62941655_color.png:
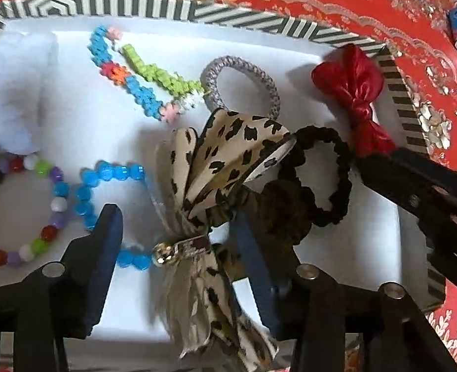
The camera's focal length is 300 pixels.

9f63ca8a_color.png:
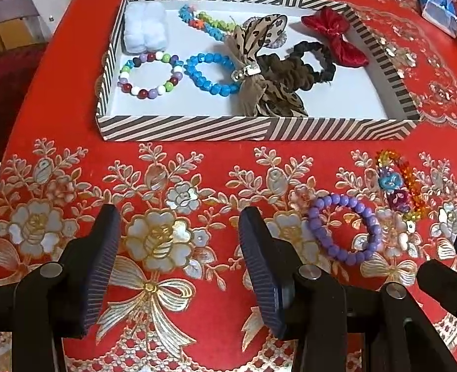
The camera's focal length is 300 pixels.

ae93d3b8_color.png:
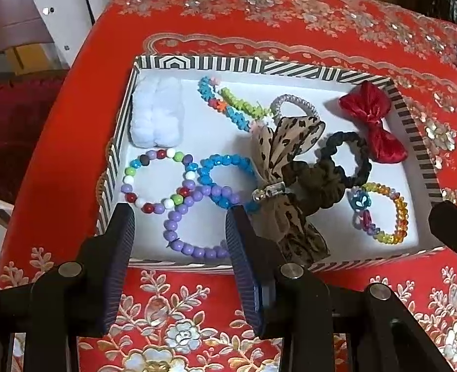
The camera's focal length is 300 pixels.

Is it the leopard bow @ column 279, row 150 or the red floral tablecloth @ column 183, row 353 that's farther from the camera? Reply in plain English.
It's the leopard bow.
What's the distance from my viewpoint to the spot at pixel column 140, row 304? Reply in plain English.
Somewhere near 22.5 cm.
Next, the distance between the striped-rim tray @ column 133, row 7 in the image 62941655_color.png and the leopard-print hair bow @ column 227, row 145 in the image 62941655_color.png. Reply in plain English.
It's about 12.6 cm.
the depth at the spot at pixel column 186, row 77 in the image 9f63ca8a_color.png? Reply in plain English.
It's about 30.3 cm away.
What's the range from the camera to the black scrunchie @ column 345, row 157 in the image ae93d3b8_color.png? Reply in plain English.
I'd say 31.7 cm.
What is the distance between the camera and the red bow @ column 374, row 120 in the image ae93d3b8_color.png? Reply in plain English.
That's 32.4 cm.
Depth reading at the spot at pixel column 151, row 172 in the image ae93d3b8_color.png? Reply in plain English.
It's roughly 27.9 cm from the lens.
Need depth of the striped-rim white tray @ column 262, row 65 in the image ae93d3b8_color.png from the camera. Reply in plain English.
32.7 cm or so.
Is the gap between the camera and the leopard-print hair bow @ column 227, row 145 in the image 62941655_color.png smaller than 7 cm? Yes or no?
No
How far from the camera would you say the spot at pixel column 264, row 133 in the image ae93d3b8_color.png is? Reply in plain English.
The spot at pixel column 264, row 133 in the image ae93d3b8_color.png sits about 26.8 cm away.
